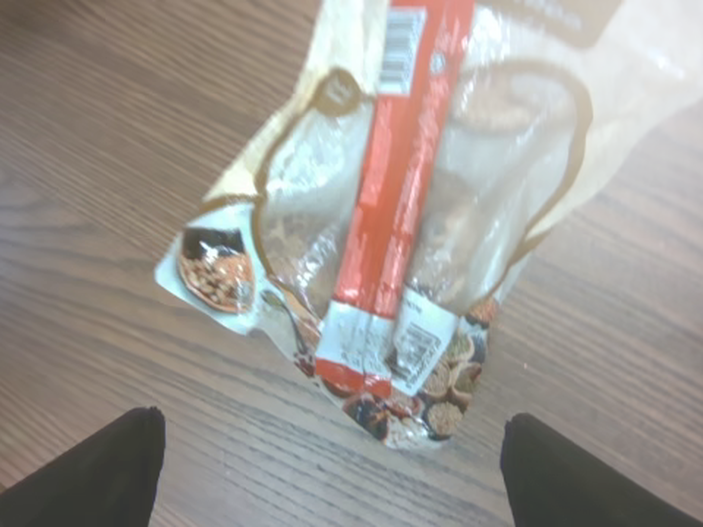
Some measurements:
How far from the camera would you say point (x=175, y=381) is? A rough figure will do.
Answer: Approximately 10 inches.
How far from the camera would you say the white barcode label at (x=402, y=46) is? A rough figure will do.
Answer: Approximately 7 inches.
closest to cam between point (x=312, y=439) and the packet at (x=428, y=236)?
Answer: The packet at (x=428, y=236).
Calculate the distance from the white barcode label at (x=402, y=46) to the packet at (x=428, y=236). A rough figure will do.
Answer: Approximately 3 inches.
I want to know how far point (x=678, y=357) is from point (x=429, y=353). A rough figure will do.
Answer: Approximately 4 inches.
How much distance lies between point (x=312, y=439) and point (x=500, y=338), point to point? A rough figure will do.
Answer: Approximately 4 inches.
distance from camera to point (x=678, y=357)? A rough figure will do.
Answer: Approximately 8 inches.
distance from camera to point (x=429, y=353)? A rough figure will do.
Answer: Approximately 7 inches.
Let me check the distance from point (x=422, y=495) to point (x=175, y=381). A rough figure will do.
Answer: Approximately 6 inches.
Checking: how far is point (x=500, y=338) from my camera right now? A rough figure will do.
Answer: Approximately 8 inches.
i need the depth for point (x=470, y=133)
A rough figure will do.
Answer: Approximately 7 inches.
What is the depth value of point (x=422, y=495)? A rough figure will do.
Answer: Approximately 9 inches.
